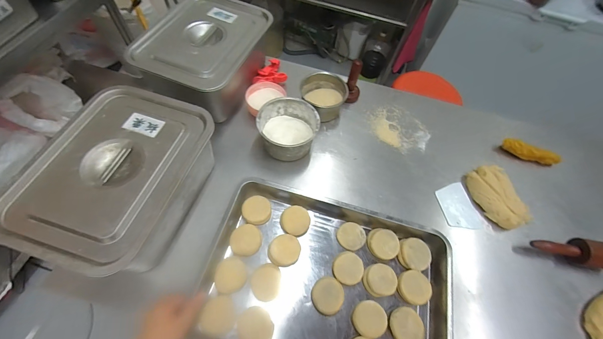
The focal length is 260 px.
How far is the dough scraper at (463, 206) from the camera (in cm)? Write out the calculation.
Endpoints: (449, 184), (476, 229)
Real span ≈ 13.4 cm
Span in pixels = √((476 - 449)² + (229 - 184)²) = 52 px
Distance = focal length · real span / span in pixels = 260 · 13.4 / 52 = 67.0 cm
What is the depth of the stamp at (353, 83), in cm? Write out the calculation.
Endpoints: (355, 59), (352, 103)
Real span ≈ 13.0 cm
Span in pixels = √((355 - 352)² + (103 - 59)²) = 44 px
Distance = focal length · real span / span in pixels = 260 · 13.0 / 44 = 76.8 cm
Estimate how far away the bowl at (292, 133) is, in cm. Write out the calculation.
Endpoints: (256, 124), (320, 124)
Real span ≈ 16.9 cm
Span in pixels = 320 - 256 = 64 px
Distance = focal length · real span / span in pixels = 260 · 16.9 / 64 = 68.7 cm
